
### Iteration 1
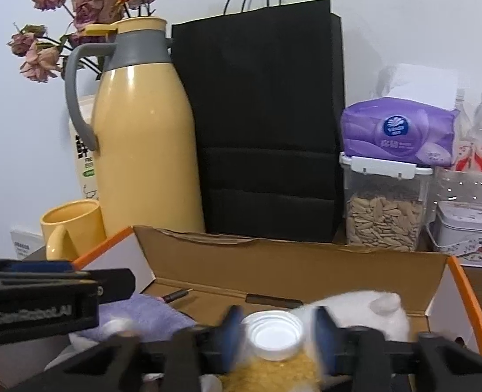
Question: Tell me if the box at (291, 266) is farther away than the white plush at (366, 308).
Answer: Yes

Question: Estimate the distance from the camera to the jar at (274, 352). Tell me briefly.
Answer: I'd say 0.145 metres.

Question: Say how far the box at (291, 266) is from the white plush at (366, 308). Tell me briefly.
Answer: The distance is about 0.134 metres.

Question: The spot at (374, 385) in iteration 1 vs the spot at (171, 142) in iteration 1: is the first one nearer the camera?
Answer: Yes


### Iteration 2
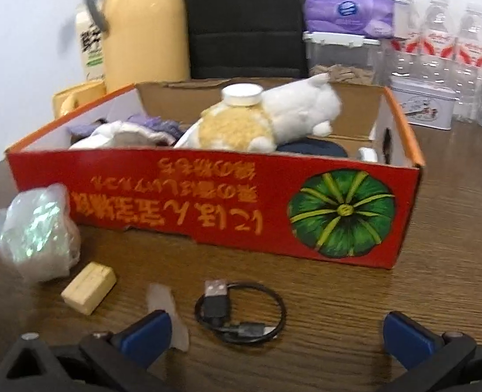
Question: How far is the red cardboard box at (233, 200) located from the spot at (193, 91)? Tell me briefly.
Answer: Looks like 0.260 metres.


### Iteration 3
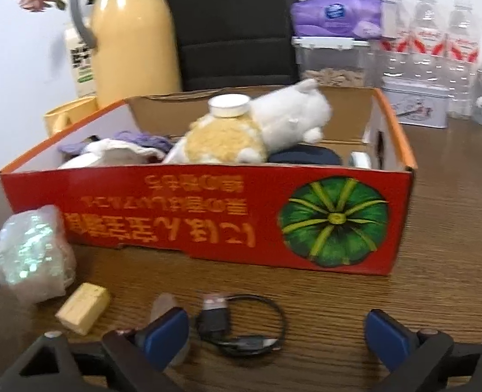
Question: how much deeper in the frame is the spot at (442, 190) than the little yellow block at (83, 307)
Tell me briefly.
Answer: by 0.093 metres

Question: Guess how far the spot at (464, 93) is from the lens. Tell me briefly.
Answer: It's 0.456 metres away.

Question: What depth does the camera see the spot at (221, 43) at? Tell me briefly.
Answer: Approximately 0.509 metres.

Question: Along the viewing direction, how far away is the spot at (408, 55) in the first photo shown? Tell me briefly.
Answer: 0.411 metres, roughly.

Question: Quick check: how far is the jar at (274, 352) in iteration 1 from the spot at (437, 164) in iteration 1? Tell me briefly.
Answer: Roughly 0.288 metres.

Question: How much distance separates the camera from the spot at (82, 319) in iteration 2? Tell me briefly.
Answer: 0.167 metres or so.

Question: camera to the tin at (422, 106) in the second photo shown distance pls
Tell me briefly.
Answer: Somewhere near 0.422 metres.

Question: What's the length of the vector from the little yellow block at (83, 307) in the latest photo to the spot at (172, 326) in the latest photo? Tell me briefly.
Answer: Estimated: 0.091 metres.

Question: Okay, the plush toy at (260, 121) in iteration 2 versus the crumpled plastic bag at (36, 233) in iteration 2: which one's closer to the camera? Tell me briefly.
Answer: The crumpled plastic bag, by the look of it.

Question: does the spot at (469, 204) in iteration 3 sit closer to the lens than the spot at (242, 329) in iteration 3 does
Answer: No

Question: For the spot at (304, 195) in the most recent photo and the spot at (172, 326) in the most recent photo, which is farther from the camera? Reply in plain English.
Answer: Looks like the spot at (304, 195) in the most recent photo.

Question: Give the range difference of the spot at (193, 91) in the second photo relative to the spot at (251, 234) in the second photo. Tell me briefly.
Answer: I'd say 0.203 metres.

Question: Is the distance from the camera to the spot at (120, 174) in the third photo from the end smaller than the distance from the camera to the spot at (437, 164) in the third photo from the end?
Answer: No

